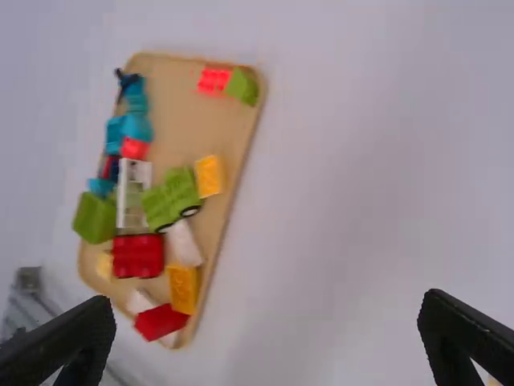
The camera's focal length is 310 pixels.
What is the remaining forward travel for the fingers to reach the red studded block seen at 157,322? ~19.8 centimeters.
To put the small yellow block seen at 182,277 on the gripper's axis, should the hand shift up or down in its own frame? Down.
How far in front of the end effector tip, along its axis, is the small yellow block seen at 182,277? ~23.3 centimeters.
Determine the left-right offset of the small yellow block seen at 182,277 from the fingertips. Left 10.1 centimeters.
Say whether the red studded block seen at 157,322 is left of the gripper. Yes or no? Yes.
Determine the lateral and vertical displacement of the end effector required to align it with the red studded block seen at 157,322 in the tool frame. Left 12.7 centimeters; down 22.6 centimeters.
